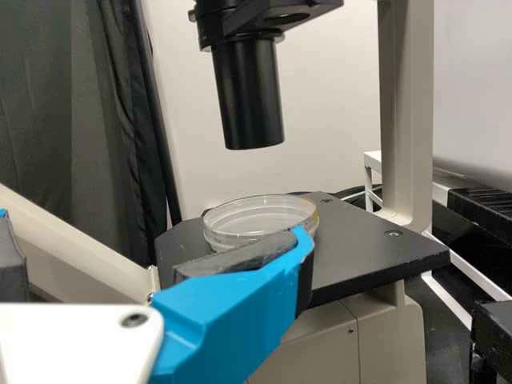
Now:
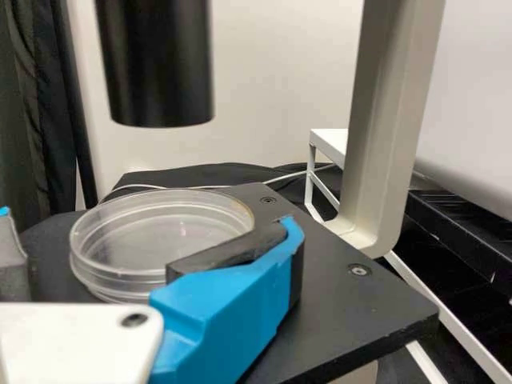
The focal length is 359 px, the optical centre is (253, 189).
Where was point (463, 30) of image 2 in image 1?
[469, 56]
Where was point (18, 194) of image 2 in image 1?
[126, 233]
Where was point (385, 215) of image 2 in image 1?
[415, 200]
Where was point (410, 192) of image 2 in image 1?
[451, 190]
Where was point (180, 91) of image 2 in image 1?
[264, 126]
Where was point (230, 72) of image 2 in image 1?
[289, 114]
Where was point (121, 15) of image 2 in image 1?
[231, 91]
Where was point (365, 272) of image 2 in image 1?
[398, 234]
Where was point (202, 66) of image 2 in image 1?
[275, 111]
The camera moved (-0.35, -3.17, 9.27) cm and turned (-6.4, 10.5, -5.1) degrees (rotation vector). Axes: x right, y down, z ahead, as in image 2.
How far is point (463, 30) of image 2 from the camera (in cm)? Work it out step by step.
Match in image 1: (469, 56)
Lens distortion: small
Corrected for the turn = (469, 56) rotated by (6.4, -10.5, 5.1) degrees = (406, 39)
Shift in x = 406 - 463 = -57 px
Pixels from centre = 406 - 253 = 153 px
Depth = (focal length * move right - pixels from centre * move ahead) / shift = (359 * (-0.35) - 153 * 9.27) / (-57) = (-125.65 - 1418.31) / (-57) = -1543.96 / (-57) = 27.1 cm
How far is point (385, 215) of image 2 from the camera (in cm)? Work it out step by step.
Match in image 1: (415, 200)
Lens distortion: small
Corrected for the turn = (415, 200) rotated by (6.4, -10.5, 5.1) degrees = (341, 171)
Shift in x = 341 - 385 = -44 px
Pixels from centre = 341 - 253 = 88 px
Depth = (focal length * move right - pixels from centre * move ahead) / shift = (359 * (-0.35) - 88 * 9.27) / (-44) = (-125.65 - 815.76) / (-44) = -941.41 / (-44) = 21.4 cm
